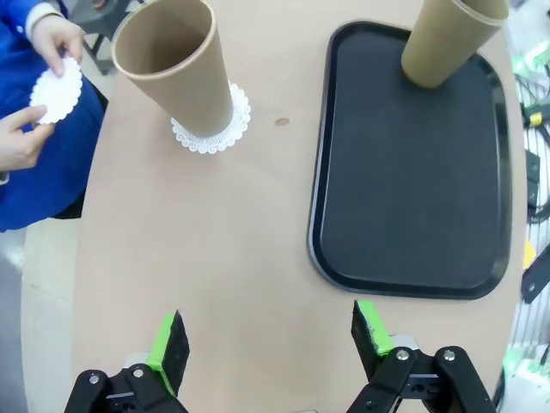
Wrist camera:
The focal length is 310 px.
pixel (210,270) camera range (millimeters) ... 336
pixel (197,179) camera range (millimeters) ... 348
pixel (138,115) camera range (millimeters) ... 360
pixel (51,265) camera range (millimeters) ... 1232
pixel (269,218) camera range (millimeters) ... 340
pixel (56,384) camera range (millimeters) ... 1163
